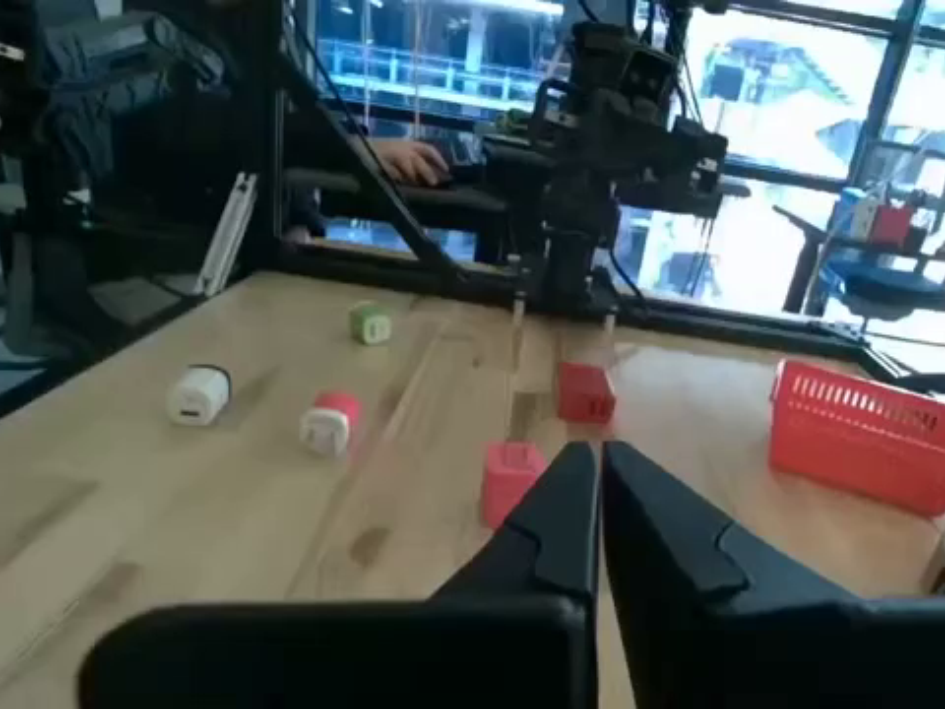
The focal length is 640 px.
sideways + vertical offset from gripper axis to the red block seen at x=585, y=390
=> Right by 1.9 cm, down by 15.1 cm.
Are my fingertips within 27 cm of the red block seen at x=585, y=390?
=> No.
